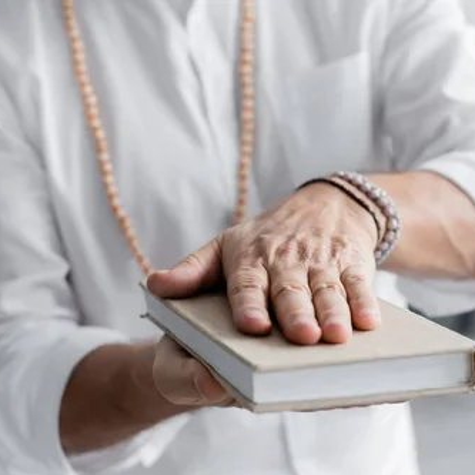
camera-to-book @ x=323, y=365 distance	109.1cm
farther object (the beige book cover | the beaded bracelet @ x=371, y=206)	the beaded bracelet
